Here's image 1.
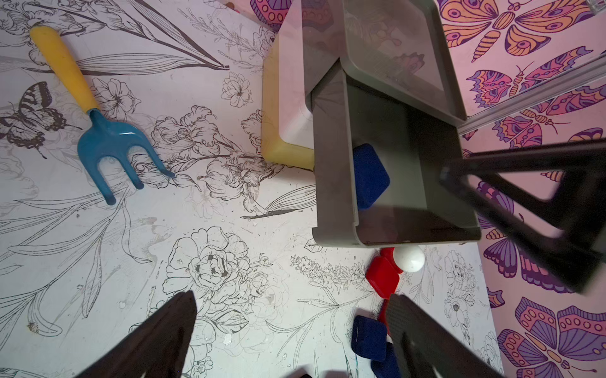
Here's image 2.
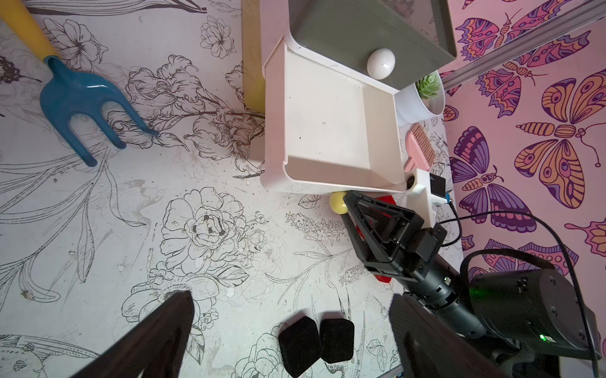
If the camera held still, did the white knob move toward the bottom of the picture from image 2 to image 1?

yes

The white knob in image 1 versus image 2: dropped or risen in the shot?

dropped

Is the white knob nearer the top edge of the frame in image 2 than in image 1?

yes

